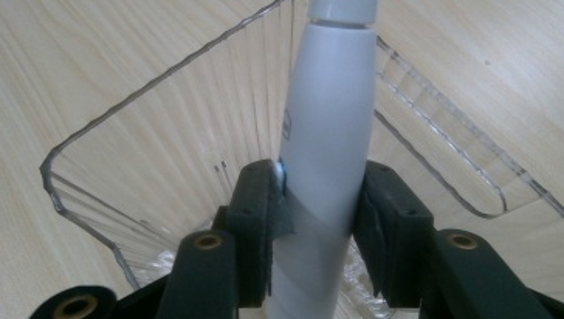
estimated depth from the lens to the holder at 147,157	7.9 in
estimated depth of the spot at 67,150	7.8 in
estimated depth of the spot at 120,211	7.3 in
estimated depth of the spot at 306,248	3.6 in
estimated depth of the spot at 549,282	7.1 in
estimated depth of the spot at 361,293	6.8 in
